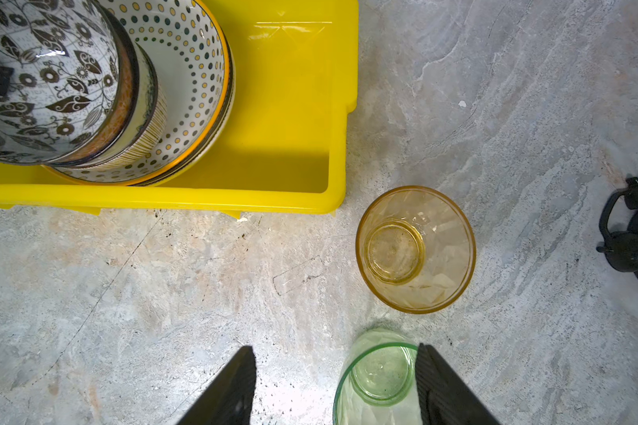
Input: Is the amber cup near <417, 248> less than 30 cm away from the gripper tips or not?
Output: Yes.
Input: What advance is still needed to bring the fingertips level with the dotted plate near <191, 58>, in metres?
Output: 0.258 m.
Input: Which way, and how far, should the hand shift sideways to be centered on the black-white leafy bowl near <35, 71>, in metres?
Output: 0.191 m to the left.
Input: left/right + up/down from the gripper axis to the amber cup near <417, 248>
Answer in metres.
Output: 0.087 m to the right; 0.069 m down.
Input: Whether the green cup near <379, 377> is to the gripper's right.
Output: Yes.
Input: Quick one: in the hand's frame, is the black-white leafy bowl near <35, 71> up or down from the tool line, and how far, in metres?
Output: 0.084 m up.
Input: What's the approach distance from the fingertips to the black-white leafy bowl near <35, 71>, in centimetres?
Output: 13.1 cm.
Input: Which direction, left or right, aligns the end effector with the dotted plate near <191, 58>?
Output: Left.
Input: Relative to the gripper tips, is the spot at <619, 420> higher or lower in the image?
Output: Lower.
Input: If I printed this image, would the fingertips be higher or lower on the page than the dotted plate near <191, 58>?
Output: Lower.
